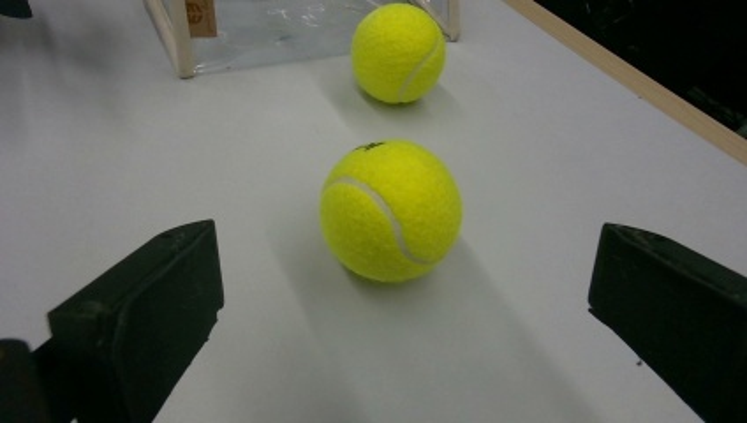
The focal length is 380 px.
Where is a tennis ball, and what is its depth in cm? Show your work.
Pixel: (390, 210)
Endpoints: (391, 140), (391, 281)
Span in pixels = 281 − 140 = 141 px
Actual span ≈ 6.2 cm
Depth = focal length × actual span / span in pixels = 380 × 6.2 / 141 = 16.7 cm
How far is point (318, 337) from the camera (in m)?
0.175
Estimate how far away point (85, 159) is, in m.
0.217
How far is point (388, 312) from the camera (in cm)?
18.7
